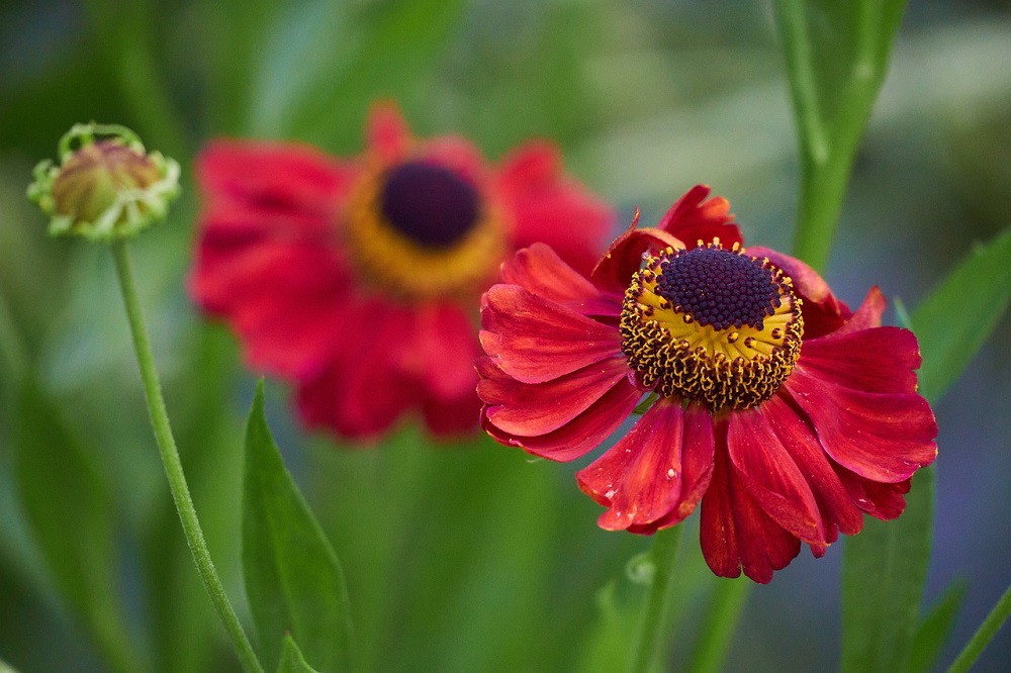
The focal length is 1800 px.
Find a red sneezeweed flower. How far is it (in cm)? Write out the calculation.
Position in the image: (713, 384)
Edges: (482, 307), (923, 465)
Apparent size = √((923 - 482)² + (465 - 307)²) = 468 px
Real size ≈ 5.0 cm
Distance = focal length × real size / apparent size = 1800 × 5.0 / 468 = 19.2 cm
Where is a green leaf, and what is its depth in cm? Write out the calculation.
Position in the image: (288, 559)
Edges: (260, 381), (323, 670)
Apparent size = √((323 - 260)² + (670 - 381)²) = 296 px
Real size ≈ 3.3 cm
Distance = focal length × real size / apparent size = 1800 × 3.3 / 296 = 20.1 cm
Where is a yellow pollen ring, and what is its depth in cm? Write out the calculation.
Position in the image: (708, 347)
Edges: (619, 326), (795, 359)
Apparent size = √((795 - 619)² + (359 - 326)²) = 179 px
Real size ≈ 1.9 cm
Distance = focal length × real size / apparent size = 1800 × 1.9 / 179 = 19.1 cm
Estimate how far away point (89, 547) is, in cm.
27.7
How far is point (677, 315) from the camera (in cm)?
19.5
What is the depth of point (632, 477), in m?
0.182
